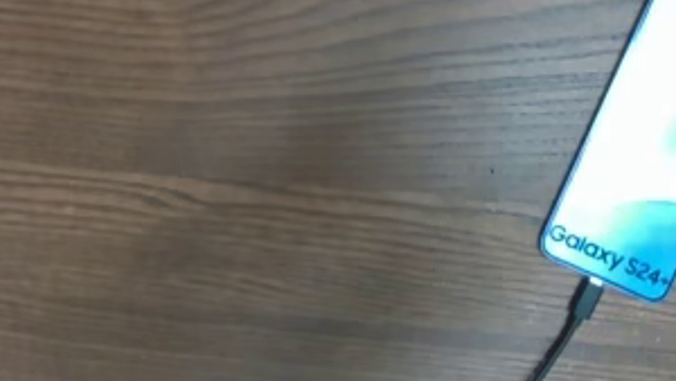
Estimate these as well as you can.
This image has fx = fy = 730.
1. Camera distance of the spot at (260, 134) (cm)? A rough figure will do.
Estimated at 41 centimeters.
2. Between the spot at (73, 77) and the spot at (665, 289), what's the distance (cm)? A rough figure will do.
roughly 34 centimeters
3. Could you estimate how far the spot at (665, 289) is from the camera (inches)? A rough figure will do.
The spot at (665, 289) sits about 15 inches away.
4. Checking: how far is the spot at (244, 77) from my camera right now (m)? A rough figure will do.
Close to 0.41 meters.
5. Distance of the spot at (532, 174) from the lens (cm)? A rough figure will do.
Close to 39 centimeters.
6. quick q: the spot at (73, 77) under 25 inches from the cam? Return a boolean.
True
